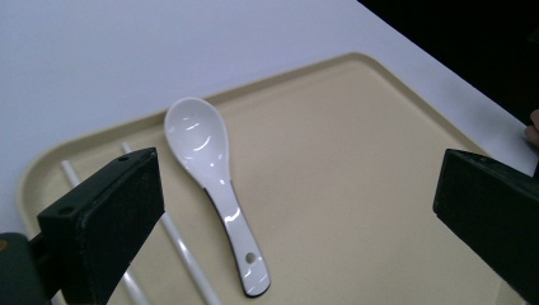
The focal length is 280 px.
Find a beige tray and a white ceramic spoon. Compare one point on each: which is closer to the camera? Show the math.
Beige tray: at (356, 158), depth ≈ 25.2 cm
White ceramic spoon: at (210, 167), depth ≈ 18.4 cm
Depths: 18.4 < 25.2
Answer: white ceramic spoon
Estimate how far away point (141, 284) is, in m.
0.142
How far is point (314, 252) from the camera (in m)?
0.185
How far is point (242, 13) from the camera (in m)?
0.347
